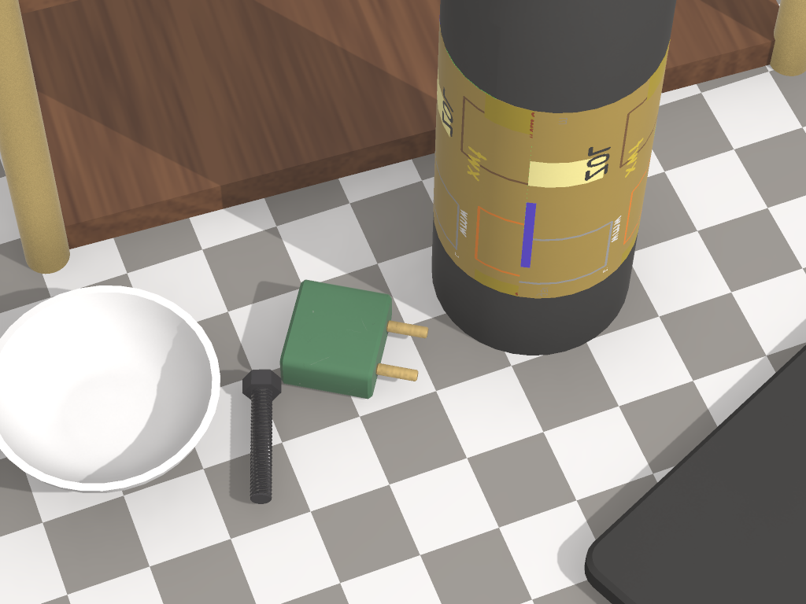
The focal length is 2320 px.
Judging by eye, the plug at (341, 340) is 84.9 centimeters from the camera.
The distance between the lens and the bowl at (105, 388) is 85.4 centimeters.
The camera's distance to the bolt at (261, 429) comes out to 83.9 centimeters.
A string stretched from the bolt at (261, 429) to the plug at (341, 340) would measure 4.5 centimeters.
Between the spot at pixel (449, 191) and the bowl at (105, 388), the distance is 15.1 centimeters.
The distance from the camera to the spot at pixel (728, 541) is 81.3 centimeters.
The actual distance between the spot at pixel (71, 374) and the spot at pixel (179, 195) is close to 8.3 centimeters.
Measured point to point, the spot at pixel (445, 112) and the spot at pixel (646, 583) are 17.8 centimeters apart.
